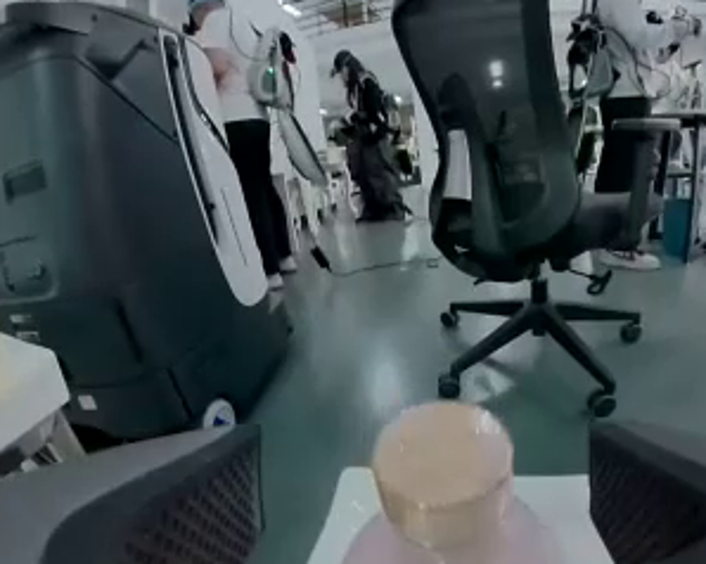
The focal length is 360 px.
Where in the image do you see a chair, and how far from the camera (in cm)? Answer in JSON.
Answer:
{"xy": [496, 119], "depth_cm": 66.4}

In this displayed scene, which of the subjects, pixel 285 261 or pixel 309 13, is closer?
pixel 285 261

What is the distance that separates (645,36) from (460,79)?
1193 mm

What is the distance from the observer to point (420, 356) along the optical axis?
113.2cm

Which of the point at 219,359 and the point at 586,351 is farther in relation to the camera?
the point at 219,359

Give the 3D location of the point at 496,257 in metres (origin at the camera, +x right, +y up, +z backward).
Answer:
(0.306, 0.052, -0.723)

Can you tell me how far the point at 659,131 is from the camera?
54.4 cm

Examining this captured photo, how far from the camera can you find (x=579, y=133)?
4.259 ft

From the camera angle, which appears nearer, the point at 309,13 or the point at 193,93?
the point at 193,93

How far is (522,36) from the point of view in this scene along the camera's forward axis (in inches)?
19.56

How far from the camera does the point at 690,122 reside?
3.641 feet

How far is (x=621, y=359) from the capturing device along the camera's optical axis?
0.86 m

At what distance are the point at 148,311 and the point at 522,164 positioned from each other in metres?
0.84

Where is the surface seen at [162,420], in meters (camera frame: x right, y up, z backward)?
(-0.427, -0.303, -0.760)

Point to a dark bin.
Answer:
(98, 216)

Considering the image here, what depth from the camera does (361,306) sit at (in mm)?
1595

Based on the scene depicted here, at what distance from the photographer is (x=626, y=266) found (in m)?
1.43

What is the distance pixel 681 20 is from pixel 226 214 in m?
2.01

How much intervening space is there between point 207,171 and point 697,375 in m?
1.44
